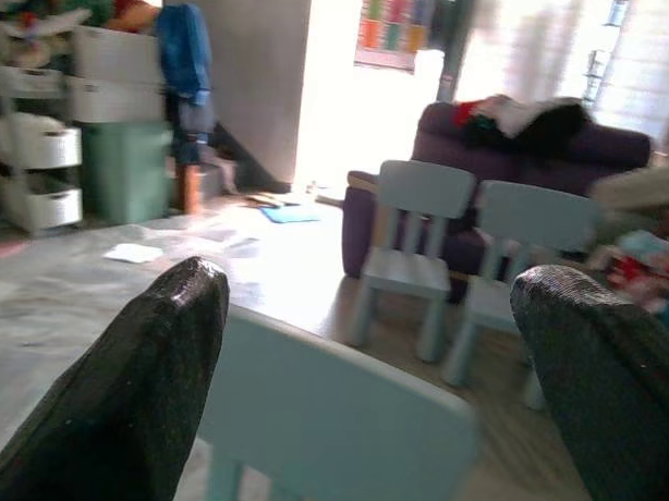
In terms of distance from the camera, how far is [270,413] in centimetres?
46.4

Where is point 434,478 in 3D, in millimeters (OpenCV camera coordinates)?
(90, 206, 395)

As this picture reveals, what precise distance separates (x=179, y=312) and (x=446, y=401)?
351 mm

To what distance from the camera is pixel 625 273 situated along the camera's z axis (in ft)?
3.691

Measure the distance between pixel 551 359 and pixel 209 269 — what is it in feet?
0.245

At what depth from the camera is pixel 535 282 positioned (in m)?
0.095

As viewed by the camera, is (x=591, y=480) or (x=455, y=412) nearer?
(x=591, y=480)

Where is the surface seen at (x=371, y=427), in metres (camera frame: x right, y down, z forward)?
(0.034, 0.167, 0.414)

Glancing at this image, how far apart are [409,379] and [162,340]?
14.20 inches

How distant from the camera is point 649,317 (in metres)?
0.074

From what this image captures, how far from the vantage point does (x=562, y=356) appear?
82 millimetres

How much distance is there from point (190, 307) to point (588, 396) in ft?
0.235

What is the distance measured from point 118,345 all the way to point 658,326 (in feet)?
0.281

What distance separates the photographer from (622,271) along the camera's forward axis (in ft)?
3.761

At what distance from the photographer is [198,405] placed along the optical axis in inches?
3.26

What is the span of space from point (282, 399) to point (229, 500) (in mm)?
177

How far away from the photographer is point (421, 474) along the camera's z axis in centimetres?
40.1

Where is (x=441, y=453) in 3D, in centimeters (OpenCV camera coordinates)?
(9.5, 17.9, 38.7)

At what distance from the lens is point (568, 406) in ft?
0.267
